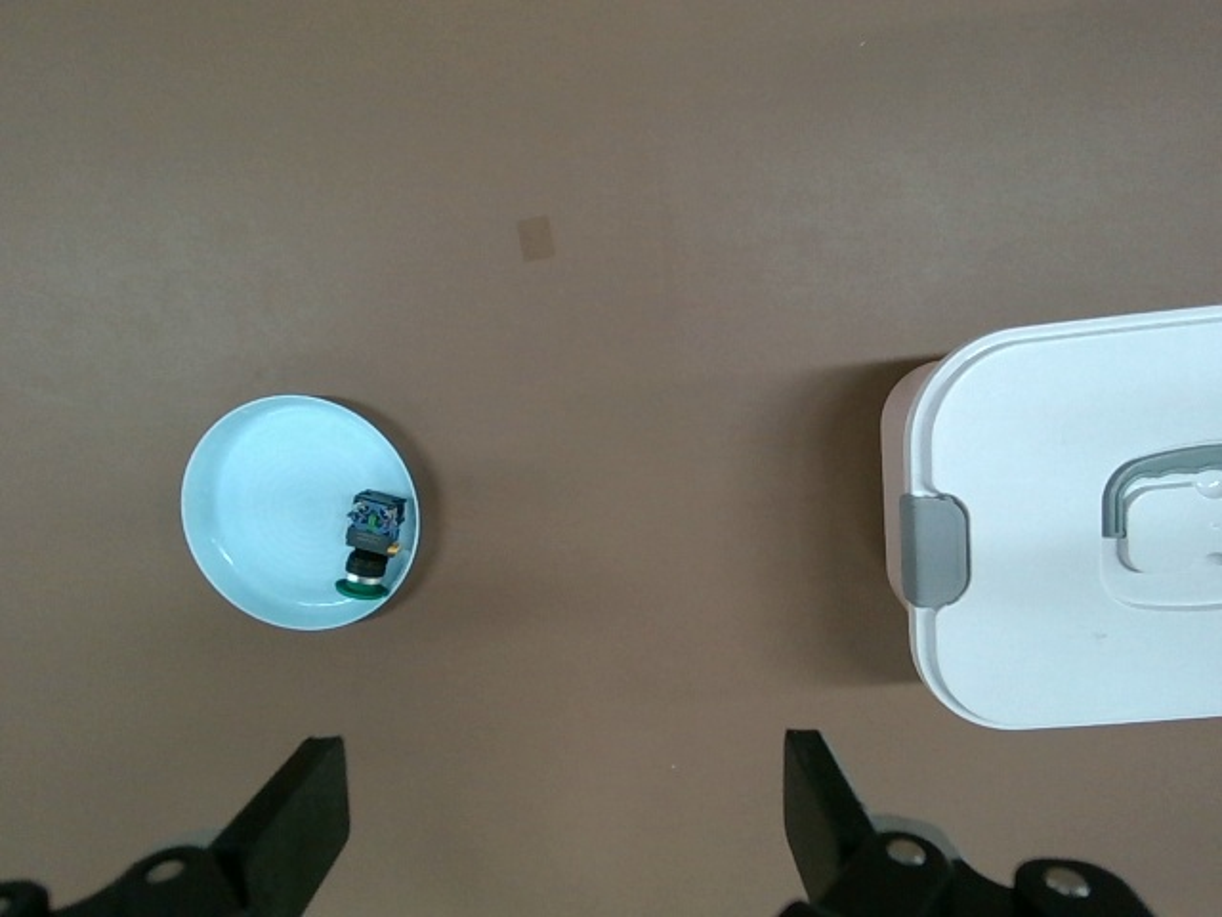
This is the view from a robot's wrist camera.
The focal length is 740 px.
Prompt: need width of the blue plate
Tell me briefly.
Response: Maybe 18.9 centimetres.

